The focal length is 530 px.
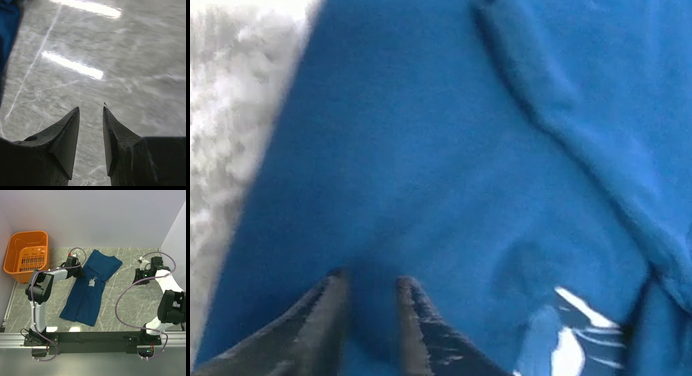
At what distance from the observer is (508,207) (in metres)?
0.17

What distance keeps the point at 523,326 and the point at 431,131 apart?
0.07 metres

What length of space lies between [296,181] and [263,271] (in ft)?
0.08

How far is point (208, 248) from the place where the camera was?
5.06 inches

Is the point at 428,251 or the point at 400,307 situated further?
the point at 428,251

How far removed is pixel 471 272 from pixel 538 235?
0.03m

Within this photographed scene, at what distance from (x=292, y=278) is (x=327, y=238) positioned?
1.4 centimetres

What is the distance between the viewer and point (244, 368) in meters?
0.08

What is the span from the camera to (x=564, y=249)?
0.18m

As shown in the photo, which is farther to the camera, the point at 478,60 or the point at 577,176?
the point at 577,176

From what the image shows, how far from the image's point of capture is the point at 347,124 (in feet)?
0.46

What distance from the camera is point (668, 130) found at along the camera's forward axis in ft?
0.65

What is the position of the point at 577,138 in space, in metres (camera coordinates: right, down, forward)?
(0.043, -0.015, 0.174)

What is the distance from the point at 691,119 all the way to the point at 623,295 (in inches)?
2.69

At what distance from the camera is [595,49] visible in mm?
177

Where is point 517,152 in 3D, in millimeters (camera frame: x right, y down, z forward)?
(23, -11, 169)

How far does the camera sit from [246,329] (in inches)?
5.27

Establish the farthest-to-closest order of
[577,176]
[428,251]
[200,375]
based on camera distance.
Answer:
[577,176] > [428,251] > [200,375]

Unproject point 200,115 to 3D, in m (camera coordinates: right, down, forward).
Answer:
(-0.058, -0.017, 0.123)

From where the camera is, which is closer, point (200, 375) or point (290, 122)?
point (200, 375)

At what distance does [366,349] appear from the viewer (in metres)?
0.15

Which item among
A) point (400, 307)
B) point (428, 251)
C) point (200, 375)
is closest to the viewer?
point (200, 375)
